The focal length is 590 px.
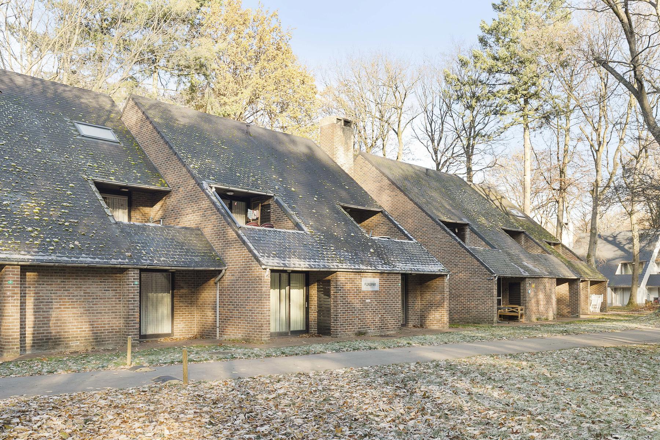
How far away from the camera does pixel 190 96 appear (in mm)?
34938

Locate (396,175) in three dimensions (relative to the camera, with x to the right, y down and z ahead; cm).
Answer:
(328, -220, 2923)

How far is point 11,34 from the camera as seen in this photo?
1076 inches

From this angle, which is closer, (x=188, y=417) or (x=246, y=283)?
(x=188, y=417)

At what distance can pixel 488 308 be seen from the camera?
24.7 meters

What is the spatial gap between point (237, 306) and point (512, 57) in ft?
91.6

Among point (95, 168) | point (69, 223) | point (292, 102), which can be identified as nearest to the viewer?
point (69, 223)

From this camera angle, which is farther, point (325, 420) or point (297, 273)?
point (297, 273)

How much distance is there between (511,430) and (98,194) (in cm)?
1329

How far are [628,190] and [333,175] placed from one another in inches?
445

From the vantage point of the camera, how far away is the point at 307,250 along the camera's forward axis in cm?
1806

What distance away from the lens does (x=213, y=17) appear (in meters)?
35.5

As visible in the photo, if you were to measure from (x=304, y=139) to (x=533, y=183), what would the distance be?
94.6 ft

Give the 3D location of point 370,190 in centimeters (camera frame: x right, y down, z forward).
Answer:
(195, -141, 2858)

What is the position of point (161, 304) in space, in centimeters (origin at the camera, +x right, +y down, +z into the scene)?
(-511, 258, 1803)

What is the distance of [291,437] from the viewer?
7.41m

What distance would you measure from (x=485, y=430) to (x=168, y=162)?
49.0 ft

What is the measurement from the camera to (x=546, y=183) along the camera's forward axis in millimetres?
48250

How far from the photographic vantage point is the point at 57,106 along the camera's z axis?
20.3m

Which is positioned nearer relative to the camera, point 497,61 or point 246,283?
point 246,283

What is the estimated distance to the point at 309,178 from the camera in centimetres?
2350

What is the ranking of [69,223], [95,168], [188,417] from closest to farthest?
[188,417]
[69,223]
[95,168]

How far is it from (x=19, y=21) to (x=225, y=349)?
20.8 meters
